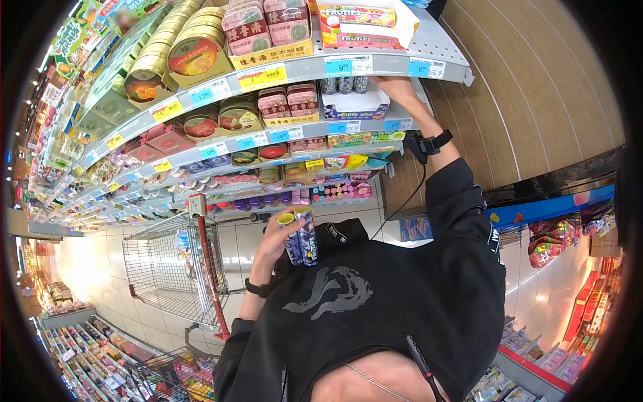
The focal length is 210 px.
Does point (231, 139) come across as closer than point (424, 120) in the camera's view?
No

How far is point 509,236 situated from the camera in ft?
1.691

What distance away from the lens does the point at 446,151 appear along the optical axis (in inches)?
13.20

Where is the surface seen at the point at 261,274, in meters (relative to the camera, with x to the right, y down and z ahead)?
(-0.131, 0.169, 0.436)

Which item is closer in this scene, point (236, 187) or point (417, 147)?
point (417, 147)

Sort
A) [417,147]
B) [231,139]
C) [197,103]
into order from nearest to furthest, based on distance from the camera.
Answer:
[197,103] < [417,147] < [231,139]

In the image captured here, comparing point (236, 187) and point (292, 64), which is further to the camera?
point (236, 187)

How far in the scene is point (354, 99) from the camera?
0.465m

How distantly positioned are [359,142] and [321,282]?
1.575ft

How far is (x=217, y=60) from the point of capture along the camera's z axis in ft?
0.744

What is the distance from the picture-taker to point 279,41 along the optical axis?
0.819ft

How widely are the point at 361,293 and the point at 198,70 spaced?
1.512 feet

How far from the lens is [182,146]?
1.508ft

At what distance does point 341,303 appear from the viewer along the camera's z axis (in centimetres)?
29.2

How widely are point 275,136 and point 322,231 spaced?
302mm

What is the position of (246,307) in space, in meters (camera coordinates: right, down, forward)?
(-0.173, 0.252, 0.416)

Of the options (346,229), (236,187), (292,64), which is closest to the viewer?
(292,64)

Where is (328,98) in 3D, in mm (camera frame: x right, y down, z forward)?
(23, -256, 471)

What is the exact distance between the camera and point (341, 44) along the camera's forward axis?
9.99 inches

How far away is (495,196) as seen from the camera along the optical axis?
19.93 inches

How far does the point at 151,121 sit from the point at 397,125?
1.945 ft

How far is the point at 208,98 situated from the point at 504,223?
0.874 metres

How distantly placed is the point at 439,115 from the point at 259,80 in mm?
651
